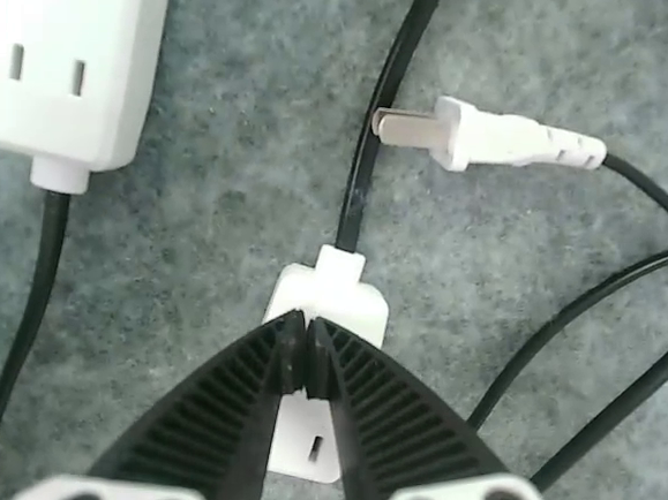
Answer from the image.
I'd like the distance from the camera to the surface at 631,393. [metres]
approx. 0.146 m
depth of the surface at 372,280
[metres]
approx. 0.137 m
depth of the surface at 423,387
[metres]
approx. 0.101 m
Quick one: depth of the surface at 505,106 in metres?
approx. 0.127 m
how far away is the surface at 595,150 from the camera in this shot
[metres]
approx. 0.118 m
